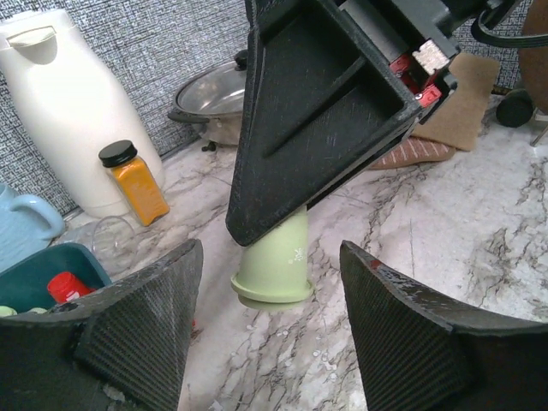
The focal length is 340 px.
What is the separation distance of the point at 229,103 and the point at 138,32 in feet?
0.628

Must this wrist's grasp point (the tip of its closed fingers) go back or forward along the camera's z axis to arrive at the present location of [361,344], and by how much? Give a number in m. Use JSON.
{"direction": "back", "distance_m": 0.036}

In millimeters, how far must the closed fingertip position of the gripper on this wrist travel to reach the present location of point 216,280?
217

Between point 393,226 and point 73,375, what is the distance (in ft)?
1.130

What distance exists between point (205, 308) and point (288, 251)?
0.219 metres

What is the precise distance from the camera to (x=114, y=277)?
0.384 m

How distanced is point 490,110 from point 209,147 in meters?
0.443

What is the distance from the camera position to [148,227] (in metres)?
0.446

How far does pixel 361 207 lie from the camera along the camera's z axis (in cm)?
39.3

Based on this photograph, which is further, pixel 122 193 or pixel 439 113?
pixel 439 113

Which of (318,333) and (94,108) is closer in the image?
(318,333)

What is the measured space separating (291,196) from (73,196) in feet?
1.460

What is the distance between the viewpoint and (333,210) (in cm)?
39.9

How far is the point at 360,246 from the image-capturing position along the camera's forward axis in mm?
348

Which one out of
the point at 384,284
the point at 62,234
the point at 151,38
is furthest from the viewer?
the point at 151,38

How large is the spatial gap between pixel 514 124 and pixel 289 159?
469 millimetres

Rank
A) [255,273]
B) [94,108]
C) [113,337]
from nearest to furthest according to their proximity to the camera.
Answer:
[113,337]
[255,273]
[94,108]

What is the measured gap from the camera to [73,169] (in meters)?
0.423

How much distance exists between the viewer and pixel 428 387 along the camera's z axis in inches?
2.67

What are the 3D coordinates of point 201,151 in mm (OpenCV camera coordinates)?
(-125, -97, 583)

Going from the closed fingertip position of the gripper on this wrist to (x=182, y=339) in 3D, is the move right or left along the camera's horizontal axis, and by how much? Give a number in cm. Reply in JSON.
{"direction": "left", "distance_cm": 2.5}

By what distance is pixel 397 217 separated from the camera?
0.369 m

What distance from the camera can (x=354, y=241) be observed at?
0.355 m

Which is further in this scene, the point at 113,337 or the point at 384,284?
the point at 384,284

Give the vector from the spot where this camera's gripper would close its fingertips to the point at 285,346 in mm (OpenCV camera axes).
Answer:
(16, 99, 131)

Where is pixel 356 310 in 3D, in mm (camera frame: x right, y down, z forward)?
(30, 37, 121)

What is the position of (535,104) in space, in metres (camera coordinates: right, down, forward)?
(0.321, -0.125, 0.406)
